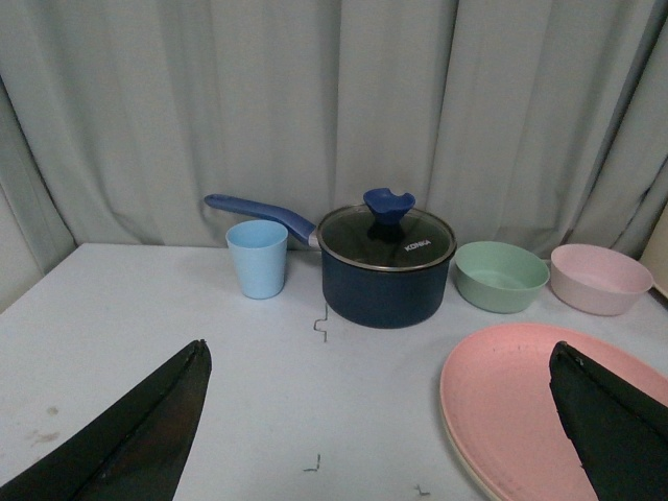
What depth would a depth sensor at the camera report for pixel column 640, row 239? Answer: 59.9 cm
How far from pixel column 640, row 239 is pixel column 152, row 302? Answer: 68.7 cm
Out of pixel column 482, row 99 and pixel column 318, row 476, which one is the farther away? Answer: pixel column 482, row 99
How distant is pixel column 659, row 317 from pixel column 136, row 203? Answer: 72.7 cm
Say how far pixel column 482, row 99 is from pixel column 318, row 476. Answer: 43.6 cm
